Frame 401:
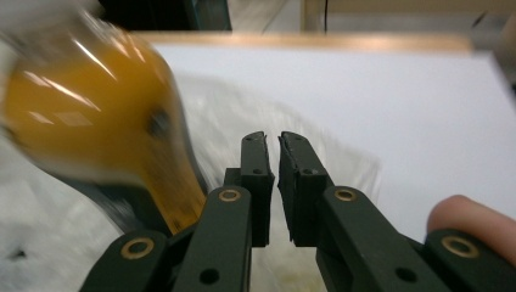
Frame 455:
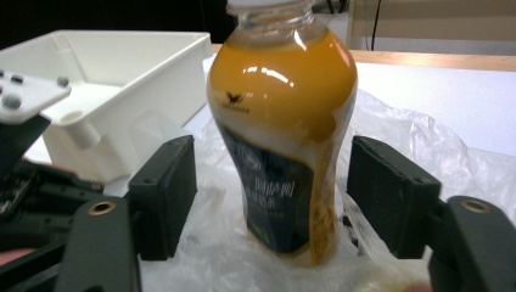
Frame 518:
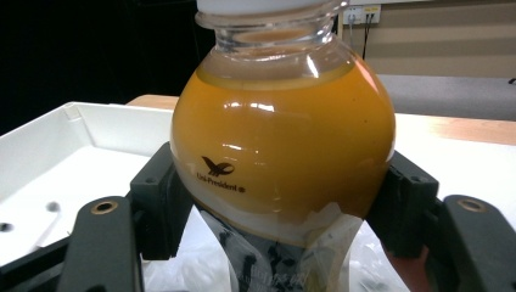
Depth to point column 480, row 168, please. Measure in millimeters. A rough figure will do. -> Estimated at 308 mm.
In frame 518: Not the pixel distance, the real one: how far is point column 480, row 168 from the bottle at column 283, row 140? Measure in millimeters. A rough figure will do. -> Close to 358 mm.
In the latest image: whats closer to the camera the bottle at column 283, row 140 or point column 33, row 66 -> That's the bottle at column 283, row 140.
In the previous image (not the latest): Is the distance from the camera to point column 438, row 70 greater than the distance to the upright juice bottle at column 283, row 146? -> yep
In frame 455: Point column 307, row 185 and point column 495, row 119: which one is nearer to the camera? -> It's point column 307, row 185.
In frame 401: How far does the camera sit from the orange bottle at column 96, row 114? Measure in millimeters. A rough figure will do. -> It's about 81 mm away.
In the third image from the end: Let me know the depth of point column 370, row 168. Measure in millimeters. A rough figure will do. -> Depth: 205 mm.
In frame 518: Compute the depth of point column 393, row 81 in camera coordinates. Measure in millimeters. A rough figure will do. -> About 2095 mm from the camera.
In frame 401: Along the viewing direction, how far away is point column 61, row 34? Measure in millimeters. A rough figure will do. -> It's about 77 mm away.
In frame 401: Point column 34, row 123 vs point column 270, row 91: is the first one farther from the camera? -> nope
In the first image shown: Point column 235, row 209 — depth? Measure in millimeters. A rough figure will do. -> I'd say 66 mm.
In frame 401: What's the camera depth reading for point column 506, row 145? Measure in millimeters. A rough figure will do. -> Estimated at 203 mm.
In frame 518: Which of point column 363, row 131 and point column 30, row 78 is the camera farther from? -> Point column 30, row 78 lies farther out.
